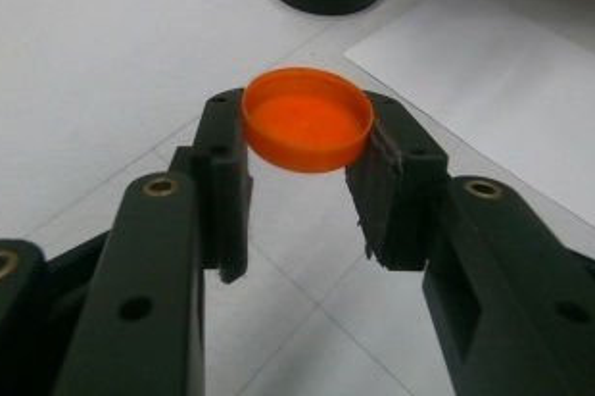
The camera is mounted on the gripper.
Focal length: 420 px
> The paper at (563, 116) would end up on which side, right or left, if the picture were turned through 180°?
left
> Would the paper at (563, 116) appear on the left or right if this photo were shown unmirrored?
right
